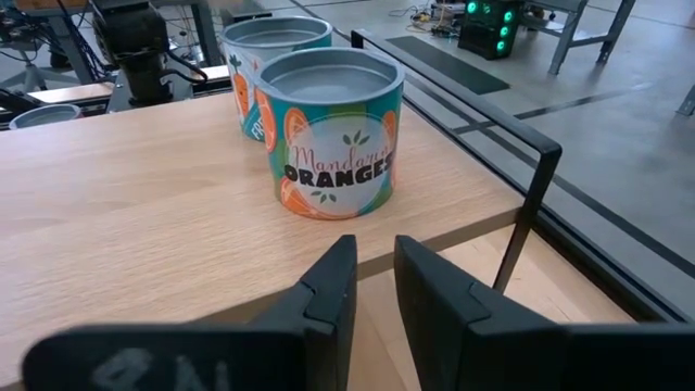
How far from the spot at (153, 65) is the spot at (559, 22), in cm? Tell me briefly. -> 390.8cm or so.
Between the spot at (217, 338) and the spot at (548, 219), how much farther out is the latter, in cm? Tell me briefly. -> Close to 31.1cm.
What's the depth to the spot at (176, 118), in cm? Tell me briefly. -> That's 24.8cm.
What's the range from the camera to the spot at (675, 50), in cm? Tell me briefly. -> The depth is 337.6cm.
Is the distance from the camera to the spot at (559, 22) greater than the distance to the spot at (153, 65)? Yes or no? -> Yes.
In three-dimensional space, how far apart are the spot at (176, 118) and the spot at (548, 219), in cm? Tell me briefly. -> Straight line: 34.0cm.
